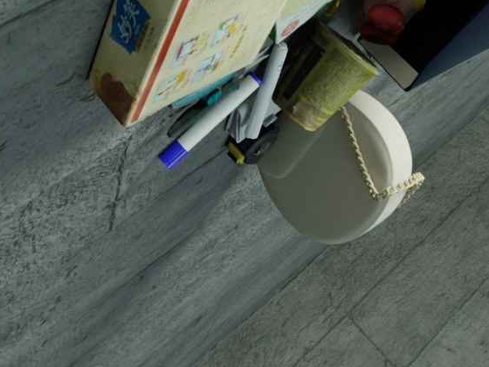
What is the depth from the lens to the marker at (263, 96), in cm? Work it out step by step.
Opposite edges: (282, 42), (249, 139)
True span parallel to the image plane ≈ 11.9 cm
Span in pixels = √((282 - 249)² + (139 - 42)²) = 102 px
Focal length ≈ 800 px
Depth = focal length × true span / span in pixels = 800 × 11.9 / 102 = 93.3 cm
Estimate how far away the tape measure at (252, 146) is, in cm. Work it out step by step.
Opposite edges: (226, 147), (278, 130)
True span parallel to the image plane ≈ 7.2 cm
Span in pixels = √((278 - 226)² + (147 - 130)²) = 55 px
Depth = focal length × true span / span in pixels = 800 × 7.2 / 55 = 104.7 cm
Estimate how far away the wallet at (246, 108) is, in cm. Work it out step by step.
Opposite edges: (225, 125), (289, 67)
True span parallel to the image plane ≈ 10.8 cm
Span in pixels = √((289 - 225)² + (125 - 67)²) = 86 px
Depth = focal length × true span / span in pixels = 800 × 10.8 / 86 = 100.5 cm
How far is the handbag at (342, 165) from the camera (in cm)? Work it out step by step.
Opposite edges: (269, 197), (409, 144)
True span parallel to the image plane ≈ 20.9 cm
Span in pixels = √((409 - 269)² + (197 - 144)²) = 150 px
Depth = focal length × true span / span in pixels = 800 × 20.9 / 150 = 111.5 cm
